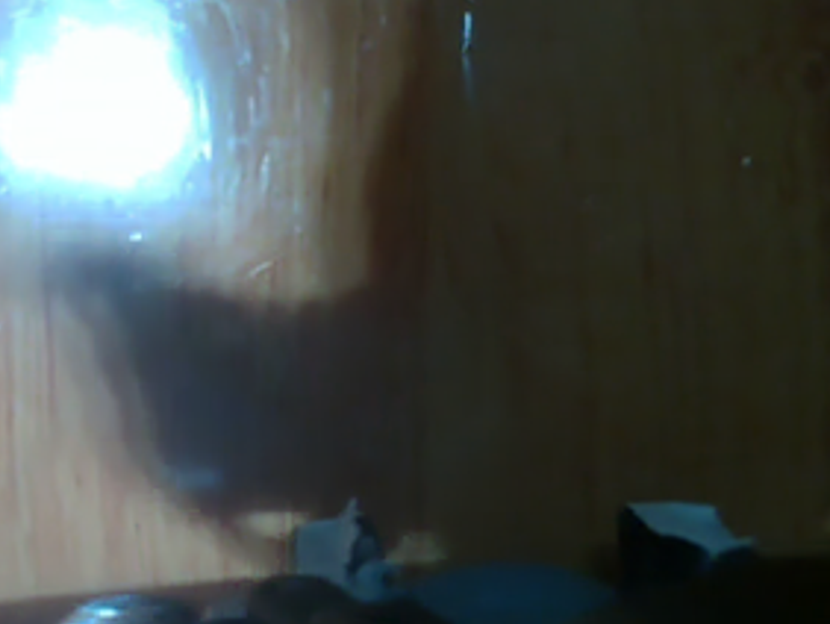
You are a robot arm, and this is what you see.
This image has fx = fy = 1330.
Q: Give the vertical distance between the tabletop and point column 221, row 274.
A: 0.0 centimetres
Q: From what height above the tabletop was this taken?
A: 21.9 centimetres
